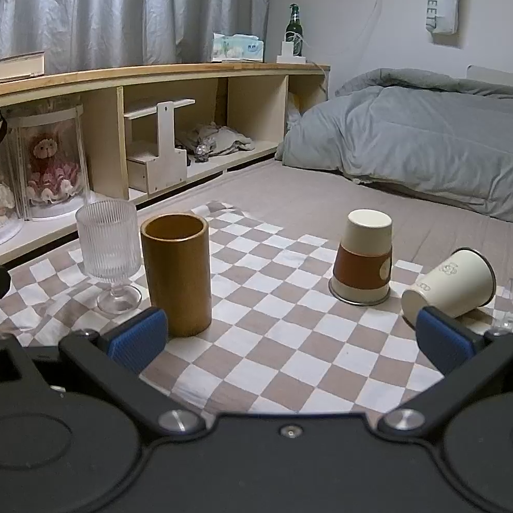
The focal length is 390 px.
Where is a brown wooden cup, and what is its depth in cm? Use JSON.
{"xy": [187, 246], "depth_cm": 36.0}
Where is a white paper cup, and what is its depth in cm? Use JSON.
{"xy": [460, 286], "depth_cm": 41.9}
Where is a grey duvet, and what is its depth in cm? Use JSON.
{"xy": [506, 152], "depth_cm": 100.1}
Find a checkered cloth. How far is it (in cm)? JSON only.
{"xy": [281, 347], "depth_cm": 39.7}
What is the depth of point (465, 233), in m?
0.88
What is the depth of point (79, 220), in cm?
37.4
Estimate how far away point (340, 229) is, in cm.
83.8
